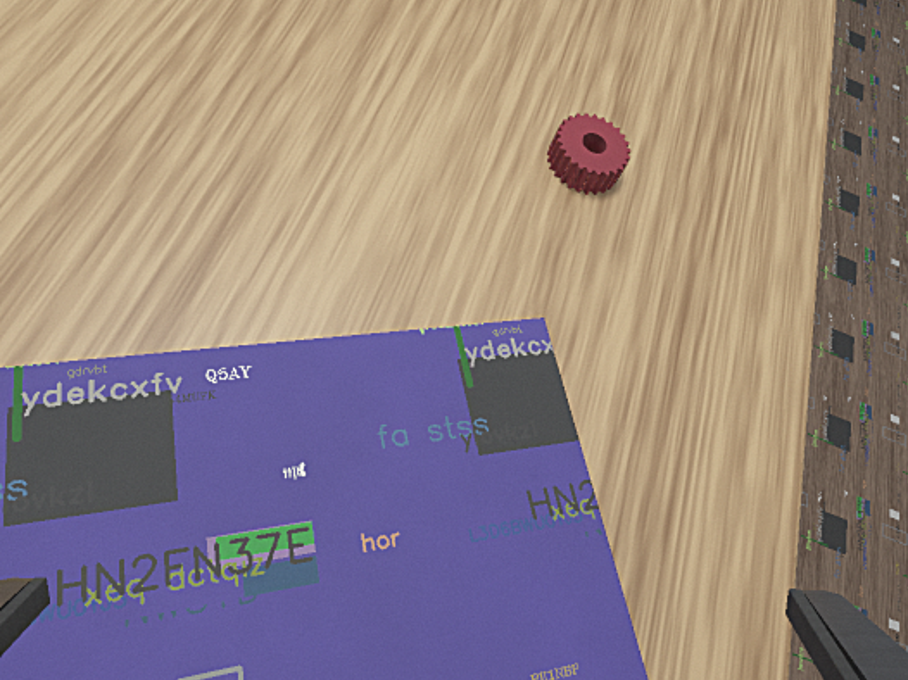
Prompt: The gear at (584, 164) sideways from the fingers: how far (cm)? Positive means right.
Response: 5.6

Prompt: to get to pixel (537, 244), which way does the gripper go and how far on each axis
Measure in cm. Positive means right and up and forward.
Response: [3.2, 0.2, 29.1]

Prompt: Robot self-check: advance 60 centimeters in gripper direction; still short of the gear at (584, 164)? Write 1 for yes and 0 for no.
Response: 0

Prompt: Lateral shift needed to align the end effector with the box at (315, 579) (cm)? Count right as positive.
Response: -3.5

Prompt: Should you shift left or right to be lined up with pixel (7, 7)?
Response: left

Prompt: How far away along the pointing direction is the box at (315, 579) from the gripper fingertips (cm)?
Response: 8.2

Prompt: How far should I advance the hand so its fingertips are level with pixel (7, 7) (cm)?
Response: 30.2

